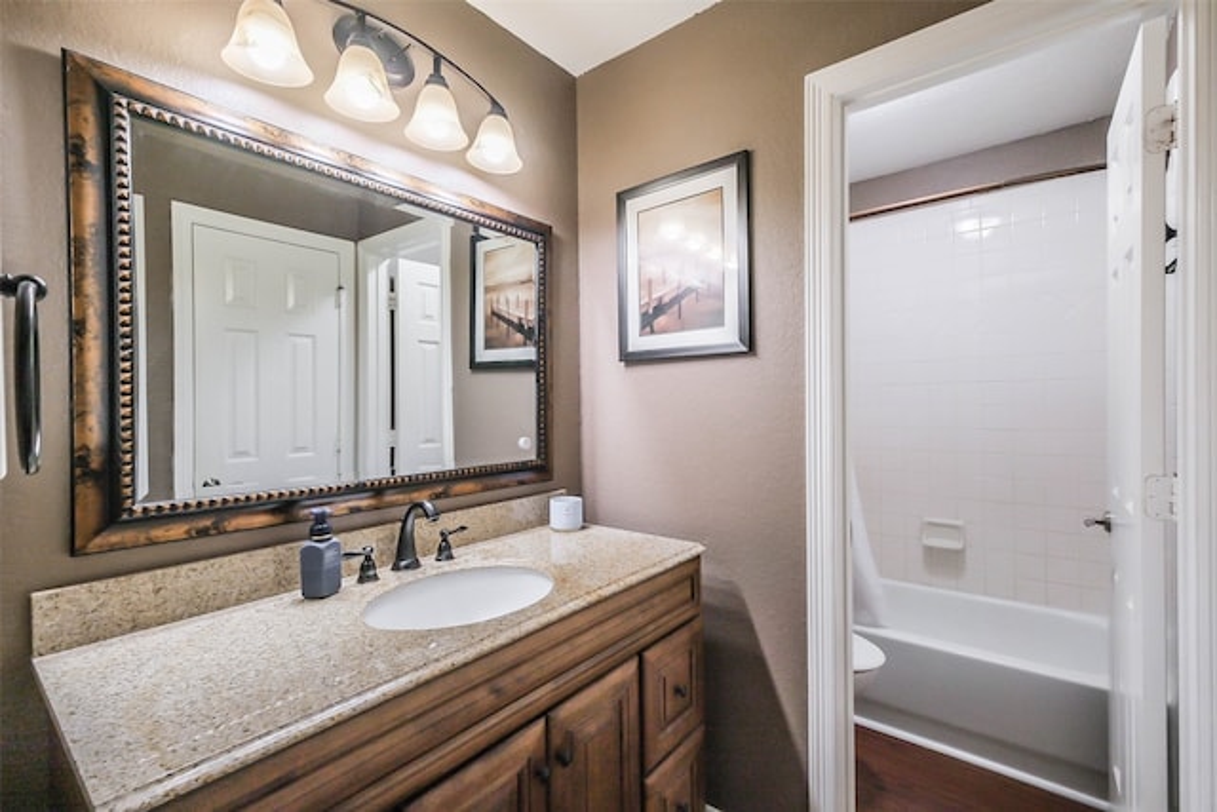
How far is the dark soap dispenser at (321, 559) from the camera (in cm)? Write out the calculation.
Edge pixels: (321, 508), (321, 599)
Real size ≈ 18.7 cm
Apparent size = 599 - 508 = 91 px
Focal length ≈ 530 px
Depth = focal length · real size / apparent size = 530 · 18.7 / 91 = 108.9 cm
